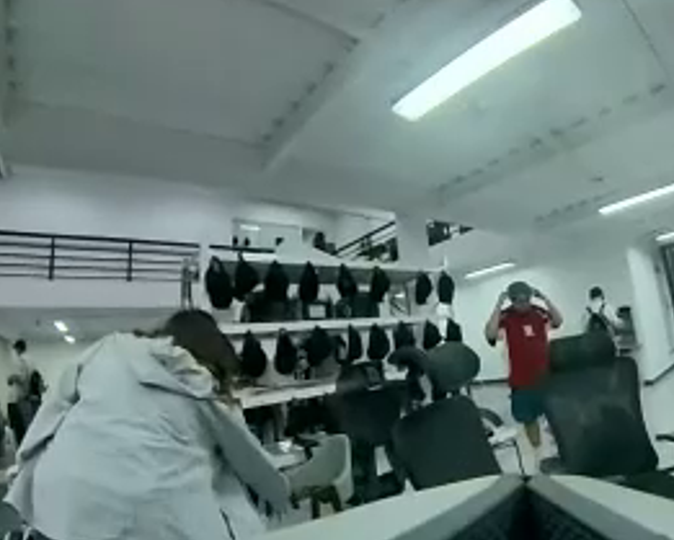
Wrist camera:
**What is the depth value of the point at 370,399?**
~218.1 centimeters

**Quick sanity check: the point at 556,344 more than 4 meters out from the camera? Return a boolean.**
False

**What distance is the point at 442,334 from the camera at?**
~313.2 centimeters

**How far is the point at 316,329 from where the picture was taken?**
~258.7 centimeters

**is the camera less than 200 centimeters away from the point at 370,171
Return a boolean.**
False

